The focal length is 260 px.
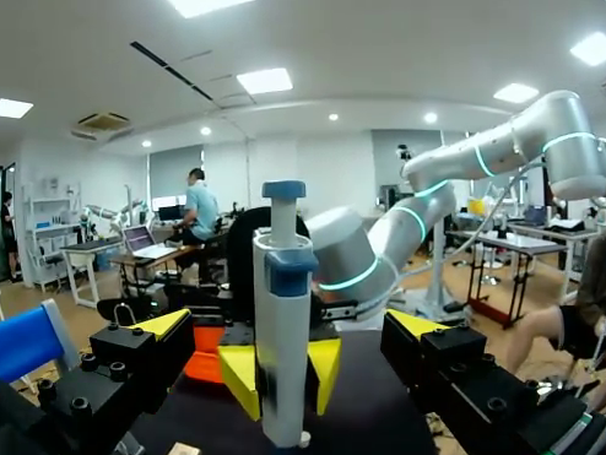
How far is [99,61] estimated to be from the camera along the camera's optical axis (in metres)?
1.519

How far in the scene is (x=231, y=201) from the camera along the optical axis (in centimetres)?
547.6

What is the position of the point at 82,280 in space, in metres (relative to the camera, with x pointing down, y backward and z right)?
(0.928, -3.103, -3.615)

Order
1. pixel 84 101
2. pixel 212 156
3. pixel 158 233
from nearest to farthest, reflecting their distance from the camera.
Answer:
pixel 84 101 < pixel 158 233 < pixel 212 156

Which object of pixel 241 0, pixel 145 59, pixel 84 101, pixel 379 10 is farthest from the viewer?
pixel 84 101

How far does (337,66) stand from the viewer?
256.9cm

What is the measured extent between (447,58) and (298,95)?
83.33 inches

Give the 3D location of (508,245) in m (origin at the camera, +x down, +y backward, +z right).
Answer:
(0.162, -1.583, 1.630)

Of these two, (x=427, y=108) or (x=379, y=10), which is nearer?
(x=379, y=10)

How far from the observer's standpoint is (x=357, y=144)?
5.059 metres

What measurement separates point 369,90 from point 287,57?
57.49 inches

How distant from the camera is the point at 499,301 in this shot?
214.8cm

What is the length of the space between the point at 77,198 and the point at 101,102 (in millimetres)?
2234

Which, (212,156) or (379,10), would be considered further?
(212,156)

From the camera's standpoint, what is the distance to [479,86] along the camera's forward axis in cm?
263.9

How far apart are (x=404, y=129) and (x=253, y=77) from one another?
3636mm

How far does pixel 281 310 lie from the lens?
10.3 cm

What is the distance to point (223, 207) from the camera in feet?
18.014

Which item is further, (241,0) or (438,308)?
(438,308)

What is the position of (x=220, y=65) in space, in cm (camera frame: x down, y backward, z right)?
(-173.1, -228.8, -86.2)

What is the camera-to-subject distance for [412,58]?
7.341 ft

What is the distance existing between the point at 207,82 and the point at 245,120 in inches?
56.00

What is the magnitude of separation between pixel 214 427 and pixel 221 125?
4.595 metres
